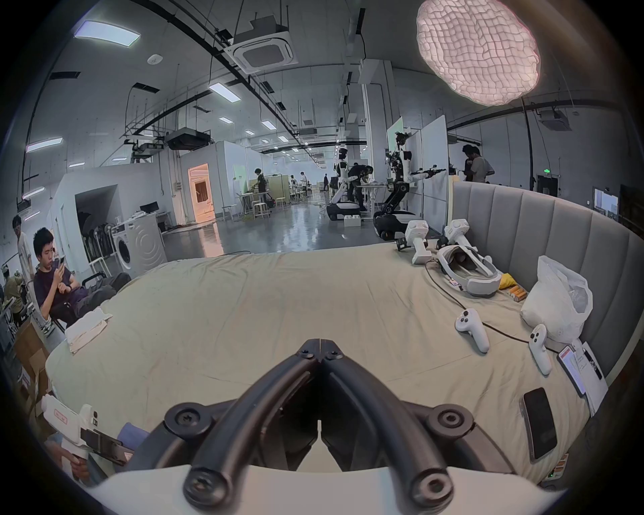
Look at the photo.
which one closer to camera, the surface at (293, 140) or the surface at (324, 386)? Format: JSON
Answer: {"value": "surface at (324, 386)"}
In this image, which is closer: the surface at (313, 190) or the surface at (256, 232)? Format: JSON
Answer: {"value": "surface at (256, 232)"}
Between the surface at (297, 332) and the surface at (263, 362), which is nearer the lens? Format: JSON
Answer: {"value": "surface at (263, 362)"}
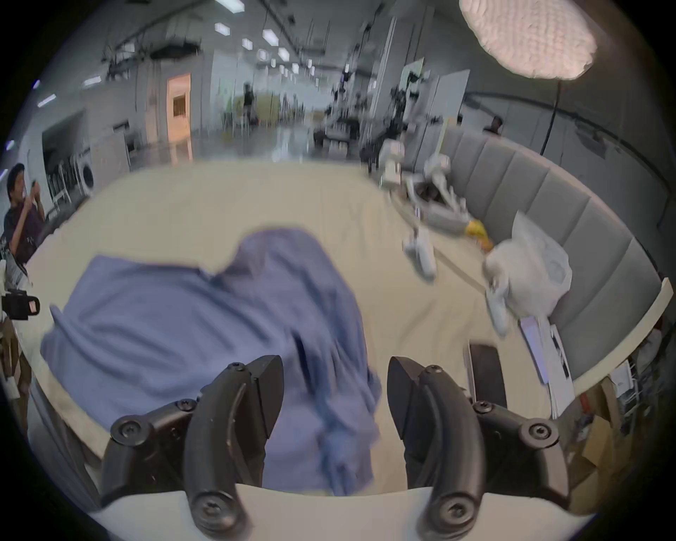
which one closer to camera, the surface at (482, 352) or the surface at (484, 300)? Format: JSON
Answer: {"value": "surface at (482, 352)"}
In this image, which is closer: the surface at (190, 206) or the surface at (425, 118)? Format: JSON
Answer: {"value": "surface at (190, 206)"}
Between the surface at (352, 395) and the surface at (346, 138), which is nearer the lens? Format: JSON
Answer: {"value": "surface at (352, 395)"}
